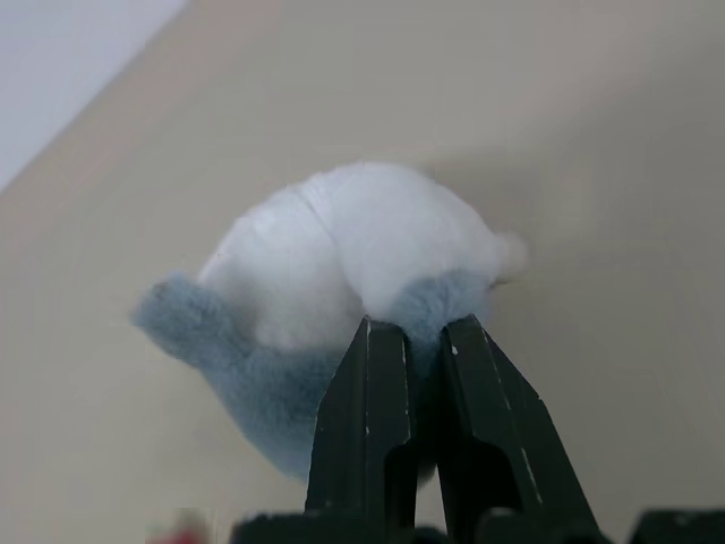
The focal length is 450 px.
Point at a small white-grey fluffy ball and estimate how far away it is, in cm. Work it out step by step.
Pixel: (350, 249)
Endpoints: (230, 414), (454, 194)
Size in pixels = √((454 − 230)² + (414 − 194)²) = 314 px
True size ≈ 7.0 cm
Distance = focal length × true size / size in pixels = 450 × 7.0 / 314 = 10.0 cm
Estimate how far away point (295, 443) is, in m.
0.096
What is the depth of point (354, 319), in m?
0.093
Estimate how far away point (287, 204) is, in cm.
11.0
